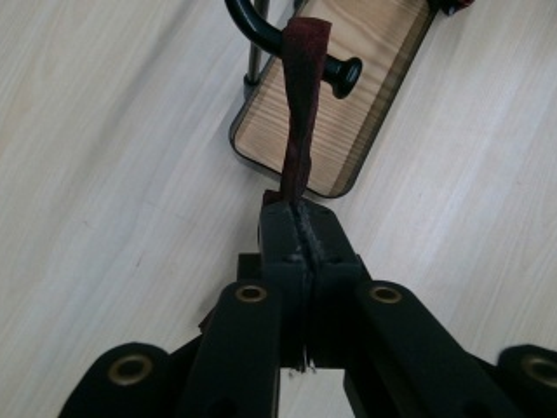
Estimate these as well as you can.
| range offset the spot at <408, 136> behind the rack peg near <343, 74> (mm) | 221 |
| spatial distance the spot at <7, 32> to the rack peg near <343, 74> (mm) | 336 |
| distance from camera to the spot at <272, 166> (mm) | 292 |
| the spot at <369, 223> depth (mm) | 305 |
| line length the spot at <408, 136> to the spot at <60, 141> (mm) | 283 |
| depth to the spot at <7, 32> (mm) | 299 |
